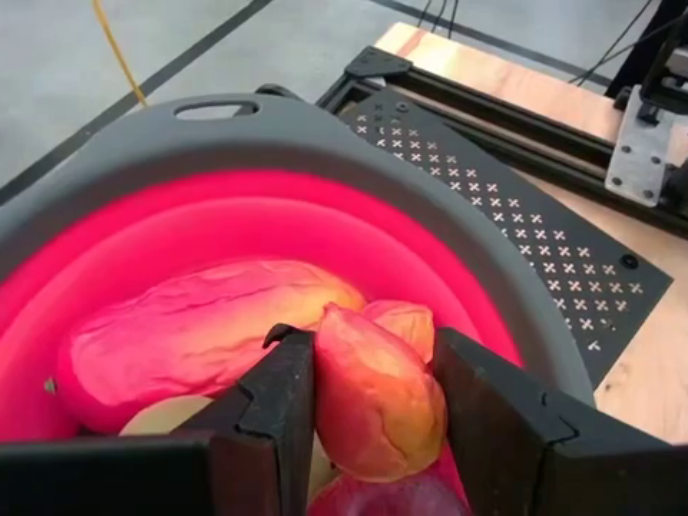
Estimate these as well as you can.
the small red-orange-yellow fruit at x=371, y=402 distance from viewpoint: 83 mm
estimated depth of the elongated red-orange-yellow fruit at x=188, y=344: 151 mm
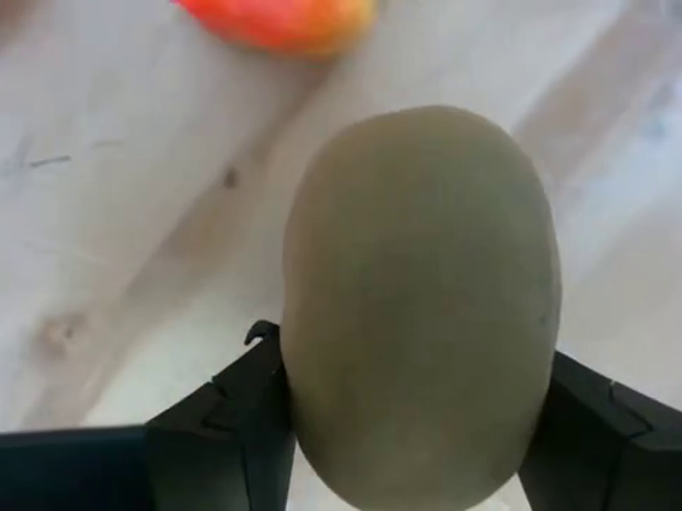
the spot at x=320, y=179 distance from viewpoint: 73 mm
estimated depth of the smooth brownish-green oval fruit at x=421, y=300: 66 mm
